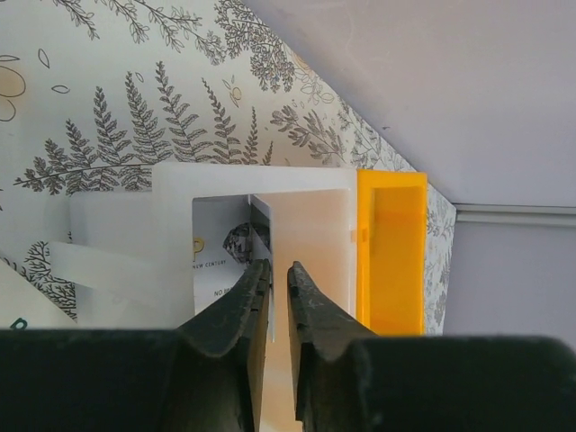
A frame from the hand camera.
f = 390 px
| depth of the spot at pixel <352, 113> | 35.7cm |
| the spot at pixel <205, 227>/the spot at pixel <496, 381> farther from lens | the spot at pixel <205, 227> |
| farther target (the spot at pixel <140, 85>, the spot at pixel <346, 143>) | the spot at pixel <346, 143> |
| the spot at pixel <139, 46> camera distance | 18.1cm |
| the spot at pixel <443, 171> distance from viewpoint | 52.5cm |
